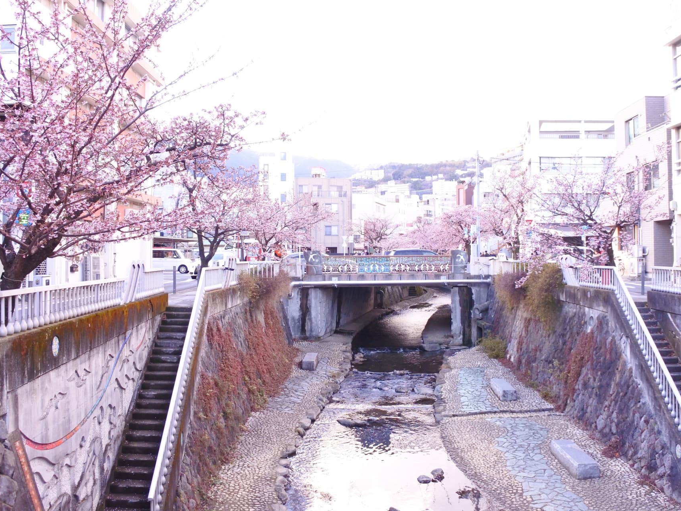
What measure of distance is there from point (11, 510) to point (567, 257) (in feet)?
59.6

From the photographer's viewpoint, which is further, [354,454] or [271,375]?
[271,375]

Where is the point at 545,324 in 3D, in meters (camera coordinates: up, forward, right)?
(-2.74, 20.80, 8.14)

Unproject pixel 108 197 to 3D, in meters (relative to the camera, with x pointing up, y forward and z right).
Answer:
(1.01, 9.21, -4.05)

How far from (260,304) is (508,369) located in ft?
37.6

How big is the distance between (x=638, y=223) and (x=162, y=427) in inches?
1147

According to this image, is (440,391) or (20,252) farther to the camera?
(440,391)

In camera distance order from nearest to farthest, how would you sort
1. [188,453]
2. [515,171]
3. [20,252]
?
[20,252] < [188,453] < [515,171]

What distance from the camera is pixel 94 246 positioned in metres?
10.6

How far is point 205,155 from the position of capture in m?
10.1

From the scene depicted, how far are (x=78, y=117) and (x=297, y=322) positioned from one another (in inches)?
903

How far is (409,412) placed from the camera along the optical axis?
64.7ft

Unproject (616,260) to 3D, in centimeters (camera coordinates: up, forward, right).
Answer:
(-33, 3176, 1674)

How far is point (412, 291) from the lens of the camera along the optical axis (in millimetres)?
65143

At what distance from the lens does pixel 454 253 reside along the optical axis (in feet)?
105

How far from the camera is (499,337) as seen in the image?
27739 millimetres

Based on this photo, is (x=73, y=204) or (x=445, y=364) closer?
(x=73, y=204)

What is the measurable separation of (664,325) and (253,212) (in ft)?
63.5

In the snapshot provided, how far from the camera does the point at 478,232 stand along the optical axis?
35078 millimetres

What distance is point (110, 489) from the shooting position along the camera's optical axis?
10124 mm

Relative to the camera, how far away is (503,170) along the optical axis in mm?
41841

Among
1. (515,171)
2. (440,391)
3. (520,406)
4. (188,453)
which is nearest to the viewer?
(188,453)

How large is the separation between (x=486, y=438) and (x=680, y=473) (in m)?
5.91
